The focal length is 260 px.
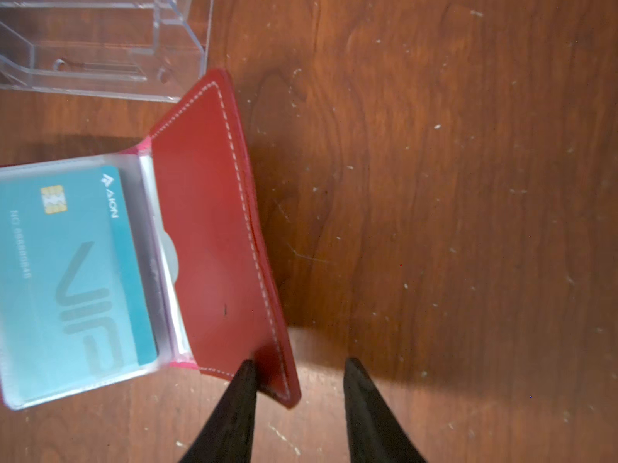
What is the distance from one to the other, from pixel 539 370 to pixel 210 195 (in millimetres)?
143

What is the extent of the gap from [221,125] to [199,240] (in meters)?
0.041

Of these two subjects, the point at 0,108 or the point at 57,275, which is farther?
the point at 0,108

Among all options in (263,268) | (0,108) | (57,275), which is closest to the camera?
(263,268)

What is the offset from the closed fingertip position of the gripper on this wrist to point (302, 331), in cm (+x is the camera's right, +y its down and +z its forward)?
(0.1, -0.5, 2.7)

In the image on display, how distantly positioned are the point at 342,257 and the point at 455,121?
70 millimetres

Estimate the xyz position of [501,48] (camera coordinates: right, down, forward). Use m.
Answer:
(0.075, -0.068, 0.104)

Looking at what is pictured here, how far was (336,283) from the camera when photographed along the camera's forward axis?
0.389 feet

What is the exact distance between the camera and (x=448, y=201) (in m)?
0.110

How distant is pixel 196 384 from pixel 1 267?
94mm

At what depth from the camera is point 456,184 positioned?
109 mm

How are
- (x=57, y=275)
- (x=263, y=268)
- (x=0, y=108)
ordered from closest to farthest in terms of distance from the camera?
(x=263, y=268) → (x=57, y=275) → (x=0, y=108)

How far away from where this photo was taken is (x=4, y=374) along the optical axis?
3.92 inches

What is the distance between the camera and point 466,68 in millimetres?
106

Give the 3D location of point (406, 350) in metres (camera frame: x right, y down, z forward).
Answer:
(0.042, 0.048, 0.116)

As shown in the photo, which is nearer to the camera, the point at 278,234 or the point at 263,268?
the point at 263,268

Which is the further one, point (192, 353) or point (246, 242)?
point (192, 353)

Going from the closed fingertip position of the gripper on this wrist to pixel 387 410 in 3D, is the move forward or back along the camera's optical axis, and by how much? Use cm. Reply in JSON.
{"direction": "back", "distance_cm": 2.5}

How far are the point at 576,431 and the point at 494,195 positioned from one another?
0.093m

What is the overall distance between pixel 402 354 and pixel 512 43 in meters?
0.126

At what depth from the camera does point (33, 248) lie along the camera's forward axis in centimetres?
10.3

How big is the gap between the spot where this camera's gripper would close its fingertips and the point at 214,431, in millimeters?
37

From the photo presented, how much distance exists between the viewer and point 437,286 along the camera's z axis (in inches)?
4.43

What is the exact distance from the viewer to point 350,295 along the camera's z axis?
0.118 m

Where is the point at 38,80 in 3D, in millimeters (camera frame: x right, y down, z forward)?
(-144, -75, 132)

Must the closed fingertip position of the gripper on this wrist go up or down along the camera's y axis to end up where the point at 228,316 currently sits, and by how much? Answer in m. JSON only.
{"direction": "up", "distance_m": 0.019}

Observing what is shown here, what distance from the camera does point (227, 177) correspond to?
0.083 metres
